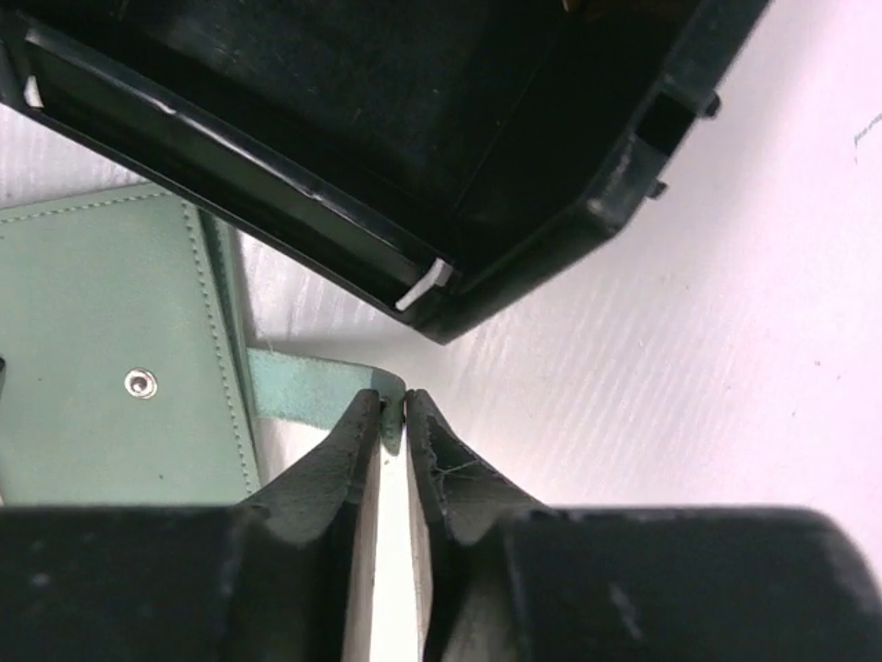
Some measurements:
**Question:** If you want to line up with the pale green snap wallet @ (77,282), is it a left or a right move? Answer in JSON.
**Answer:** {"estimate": "left"}

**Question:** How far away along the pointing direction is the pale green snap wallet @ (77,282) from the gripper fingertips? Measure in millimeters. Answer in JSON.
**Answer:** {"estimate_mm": 30}

